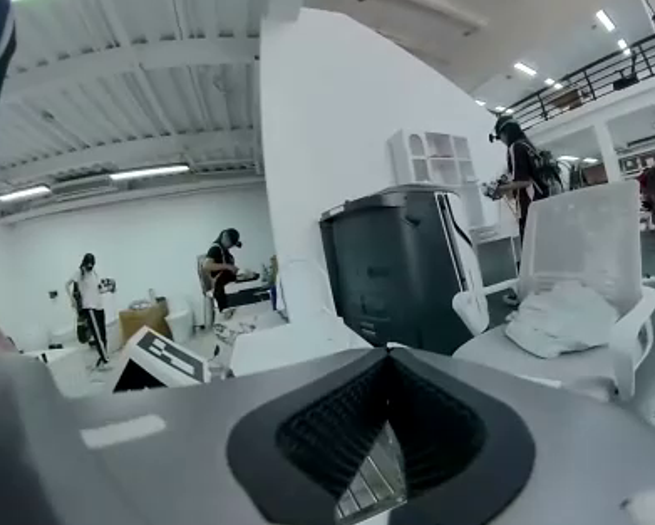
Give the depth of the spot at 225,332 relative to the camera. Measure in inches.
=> 59.7
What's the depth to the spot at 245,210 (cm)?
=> 450.4
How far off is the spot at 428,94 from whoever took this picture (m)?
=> 2.471
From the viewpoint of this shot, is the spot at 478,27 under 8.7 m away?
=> Yes.
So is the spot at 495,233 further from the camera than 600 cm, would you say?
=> No.
